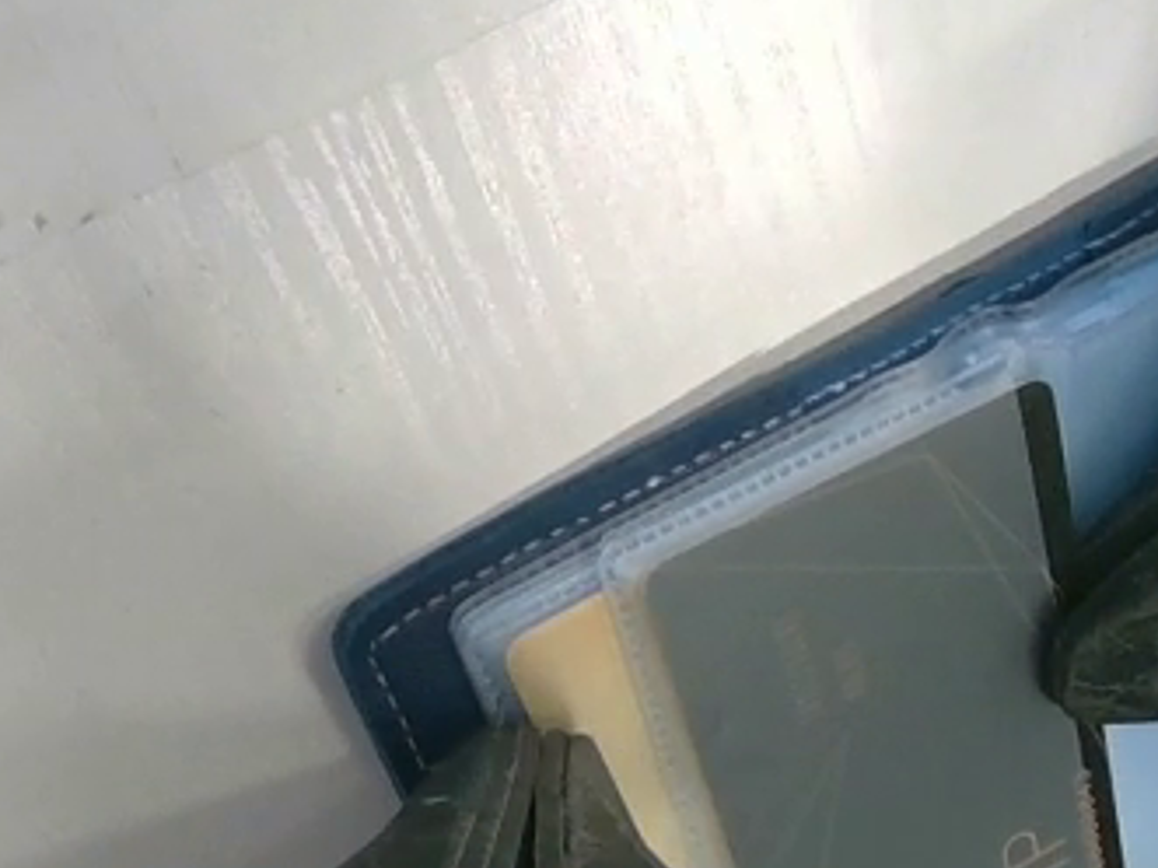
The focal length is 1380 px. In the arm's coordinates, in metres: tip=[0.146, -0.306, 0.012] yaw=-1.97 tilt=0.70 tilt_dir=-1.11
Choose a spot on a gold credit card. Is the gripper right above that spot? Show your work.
Gold credit card: at (565, 680)
Where the gripper would land: (511, 726)
Offset right in the picture ≈ 0.006 m
Offset up in the picture ≈ 0.006 m
Picture right, in the arm's axes = (cos(yaw), sin(yaw)) = (cos(-1.97), sin(-1.97)) = (-0.389, -0.921)
Picture up, in the arm's axes = (-sin(yaw), cos(yaw)) = (0.921, -0.389)
Move = offset right × picture right + offset up × picture up = 0.006 × (-0.389, -0.921) + 0.006 × (0.921, -0.389) = (0.003, -0.008) m
Goal = tip + move = (0.146, -0.306) + (0.003, -0.008) = (0.149, -0.314) m
Length of the move = √(0.003² + (-0.008)²) = 0.009 m
Lined up (within 0.02 m)? 0.009 < 0.02, so yes
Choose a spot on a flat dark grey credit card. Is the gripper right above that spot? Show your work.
Flat dark grey credit card: at (897, 687)
Where the gripper would land: (511, 726)
Offset right in the picture ≈ 0.050 m
Offset up in the picture ≈ -0.003 m
Picture right, in the arm's axes = (cos(yaw), sin(yaw)) = (cos(-1.97), sin(-1.97)) = (-0.389, -0.921)
Picture up, in the arm's axes = (-sin(yaw), cos(yaw)) = (0.921, -0.389)
Move = offset right × picture right + offset up × picture up = 0.050 × (-0.389, -0.921) + (-0.003) × (0.921, -0.389) = (-0.022, -0.045) m
Goal = tip + move = (0.146, -0.306) + (-0.022, -0.045) = (0.124, -0.351) m
Length of the move = √((-0.022)² + (-0.045)²) = 0.050 m
Lined up (within 0.02 m)? 0.050 ≥ 0.02, so no
